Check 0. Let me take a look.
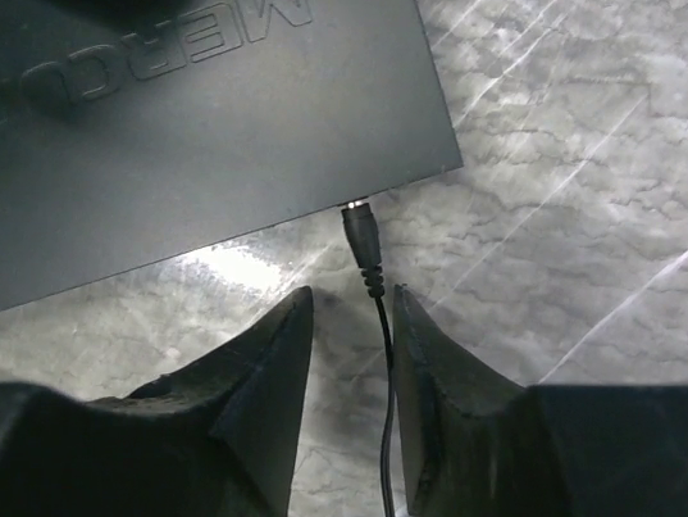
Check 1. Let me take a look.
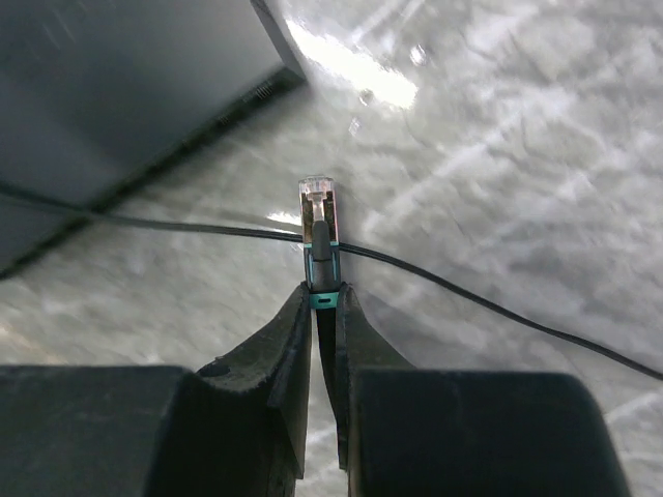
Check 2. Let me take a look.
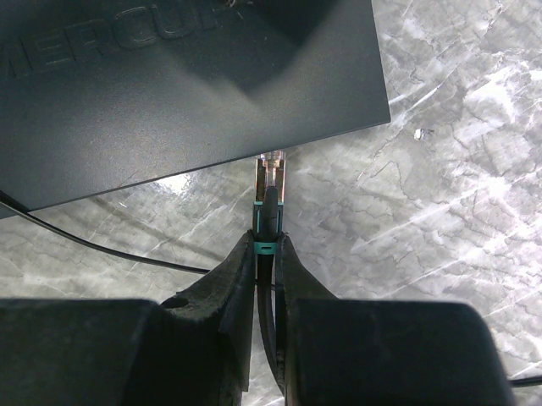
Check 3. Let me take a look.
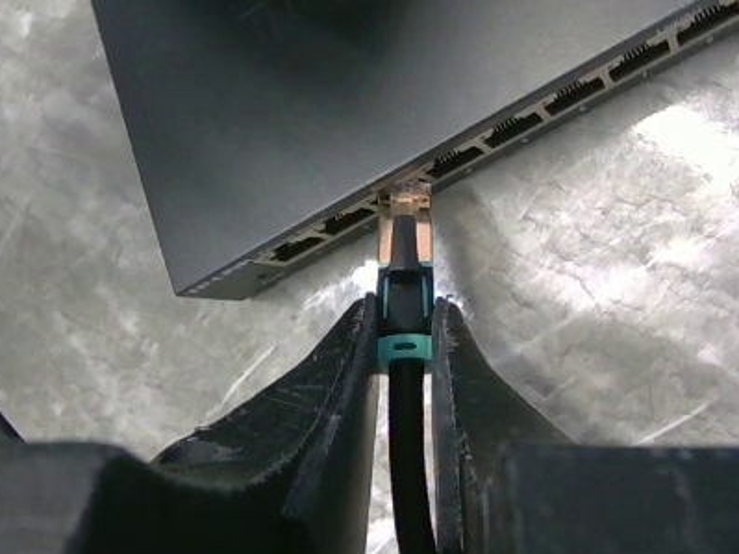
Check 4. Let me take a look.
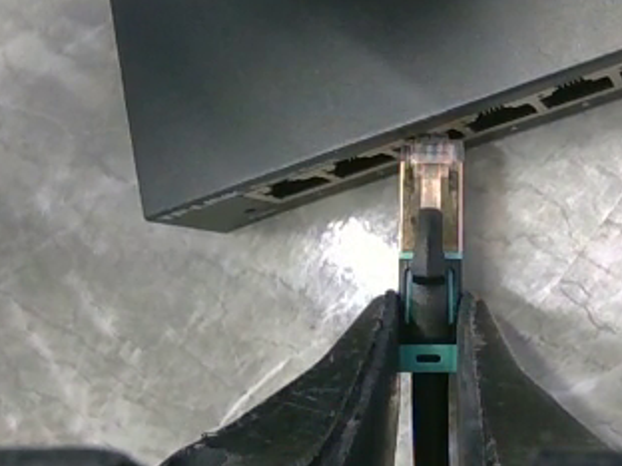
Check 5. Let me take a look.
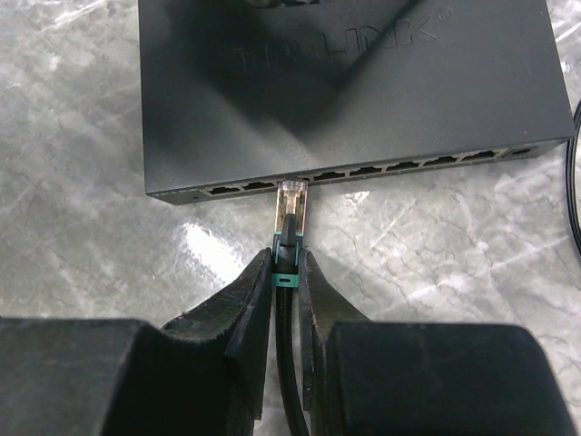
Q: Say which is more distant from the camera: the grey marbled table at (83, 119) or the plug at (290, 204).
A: The grey marbled table.
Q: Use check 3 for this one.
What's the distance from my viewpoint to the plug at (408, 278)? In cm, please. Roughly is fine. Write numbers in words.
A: Fifteen centimetres.
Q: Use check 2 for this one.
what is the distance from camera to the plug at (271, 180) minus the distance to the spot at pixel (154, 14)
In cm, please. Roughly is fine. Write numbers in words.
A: Three centimetres.
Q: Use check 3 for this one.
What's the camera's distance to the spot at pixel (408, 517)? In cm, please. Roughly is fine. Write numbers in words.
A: Fourteen centimetres.
